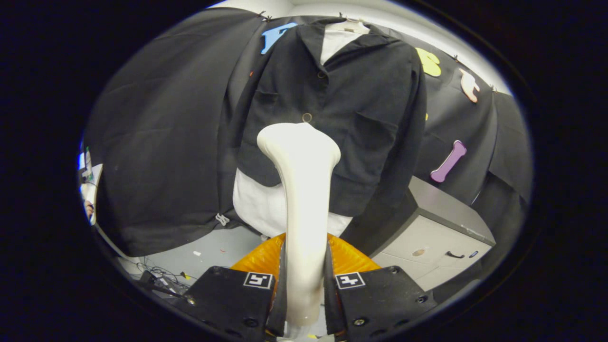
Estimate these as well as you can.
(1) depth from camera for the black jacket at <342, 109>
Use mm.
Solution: 273 millimeters
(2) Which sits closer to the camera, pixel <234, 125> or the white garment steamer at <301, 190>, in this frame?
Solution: the white garment steamer at <301, 190>
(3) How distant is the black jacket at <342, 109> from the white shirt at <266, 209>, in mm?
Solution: 313 millimeters
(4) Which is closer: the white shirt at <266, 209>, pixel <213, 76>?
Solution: the white shirt at <266, 209>
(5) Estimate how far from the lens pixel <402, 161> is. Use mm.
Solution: 307 millimeters
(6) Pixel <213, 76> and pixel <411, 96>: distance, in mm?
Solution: 846 millimeters
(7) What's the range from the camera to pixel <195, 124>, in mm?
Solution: 567 millimeters
